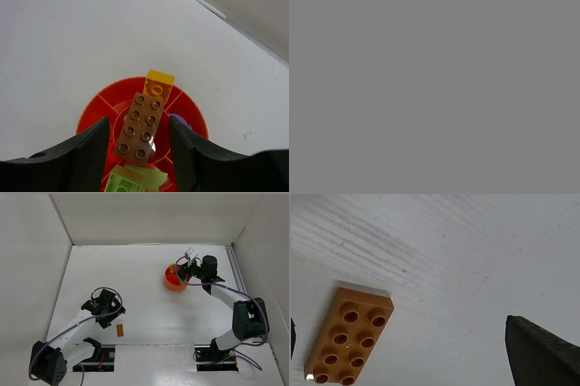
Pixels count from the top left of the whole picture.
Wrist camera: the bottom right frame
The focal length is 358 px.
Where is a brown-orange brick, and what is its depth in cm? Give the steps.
Pixel: (349, 336)
Opposite edges: (320, 326), (373, 348)
Span in the image = √((373 - 320)² + (348 - 326)²) = 57 px
True span ≈ 3.2 cm
Depth = focal length × true span / span in the image = 358 × 3.2 / 57 = 20.1 cm
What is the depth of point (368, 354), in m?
0.21
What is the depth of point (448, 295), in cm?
21.5
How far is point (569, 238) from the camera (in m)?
0.22
